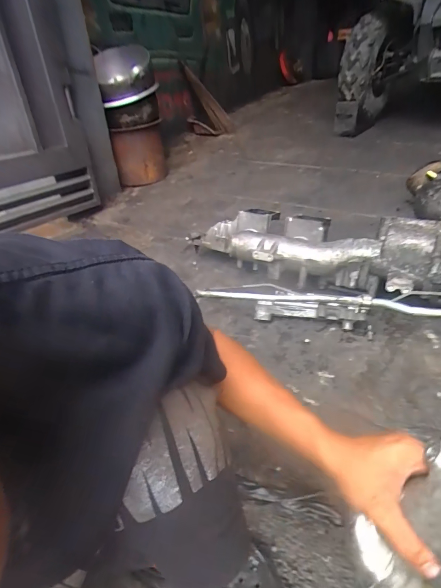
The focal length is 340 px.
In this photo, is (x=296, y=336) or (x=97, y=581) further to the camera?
(x=296, y=336)

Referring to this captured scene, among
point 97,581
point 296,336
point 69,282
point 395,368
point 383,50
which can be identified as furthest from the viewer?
point 383,50

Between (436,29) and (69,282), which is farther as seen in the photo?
(436,29)

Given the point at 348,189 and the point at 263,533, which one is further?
the point at 348,189

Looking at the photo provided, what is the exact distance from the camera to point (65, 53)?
1275mm

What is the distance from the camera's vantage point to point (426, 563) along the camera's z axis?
27.3 centimetres

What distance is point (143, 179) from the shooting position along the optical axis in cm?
173.1

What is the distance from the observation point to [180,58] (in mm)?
2085

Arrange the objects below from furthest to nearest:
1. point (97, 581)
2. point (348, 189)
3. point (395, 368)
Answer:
point (348, 189) > point (395, 368) > point (97, 581)

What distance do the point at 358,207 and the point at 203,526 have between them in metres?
1.364

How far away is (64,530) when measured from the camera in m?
0.185

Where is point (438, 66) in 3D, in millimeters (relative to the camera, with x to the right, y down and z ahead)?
(1004, -1048, 1555)

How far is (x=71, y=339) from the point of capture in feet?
0.631

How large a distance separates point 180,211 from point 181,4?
1329 mm

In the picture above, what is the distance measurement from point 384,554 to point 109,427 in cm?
29.9

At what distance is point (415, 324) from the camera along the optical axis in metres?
0.828

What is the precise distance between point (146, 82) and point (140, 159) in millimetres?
354

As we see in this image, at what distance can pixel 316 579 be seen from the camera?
0.486m

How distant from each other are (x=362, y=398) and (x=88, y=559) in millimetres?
642

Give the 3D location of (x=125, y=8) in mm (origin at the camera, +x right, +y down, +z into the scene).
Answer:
(-484, -1453, 1717)

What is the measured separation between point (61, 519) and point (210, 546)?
3.32 inches

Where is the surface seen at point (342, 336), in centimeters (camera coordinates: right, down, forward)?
(29.8, 10.5, 82.7)

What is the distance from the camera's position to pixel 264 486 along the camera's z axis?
580mm
